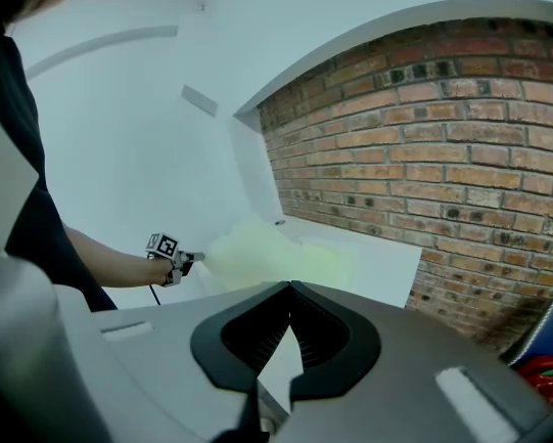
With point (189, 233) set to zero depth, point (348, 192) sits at -0.283 metres.
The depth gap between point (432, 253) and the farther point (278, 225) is 0.531 metres.
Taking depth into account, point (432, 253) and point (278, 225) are 0.757 metres apart.
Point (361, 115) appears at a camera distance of 0.392 metres.
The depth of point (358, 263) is 0.480 metres.
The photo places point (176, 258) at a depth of 0.428 metres.
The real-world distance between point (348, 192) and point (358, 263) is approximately 0.281 metres.
